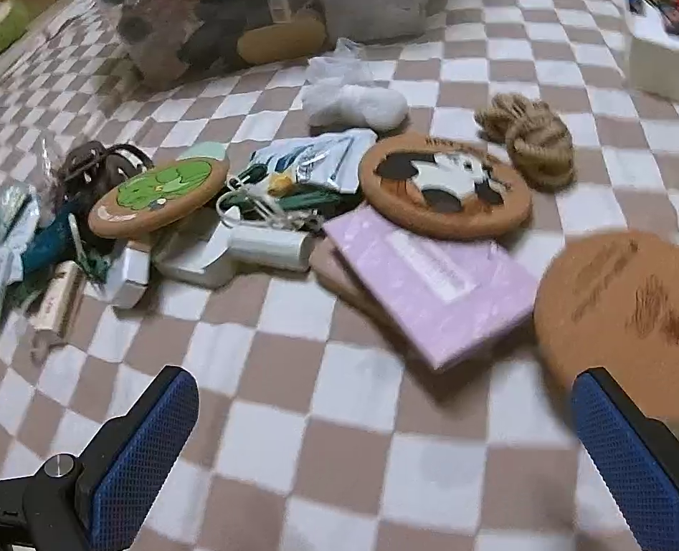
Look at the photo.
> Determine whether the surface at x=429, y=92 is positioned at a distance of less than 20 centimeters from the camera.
No.
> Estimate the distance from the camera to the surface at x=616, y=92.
Around 27.6 centimeters.
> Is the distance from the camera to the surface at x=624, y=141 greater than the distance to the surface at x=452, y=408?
Yes.
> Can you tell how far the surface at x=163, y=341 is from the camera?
Around 23.6 centimeters.
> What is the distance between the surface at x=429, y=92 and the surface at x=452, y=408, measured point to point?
Around 24.1 centimeters.
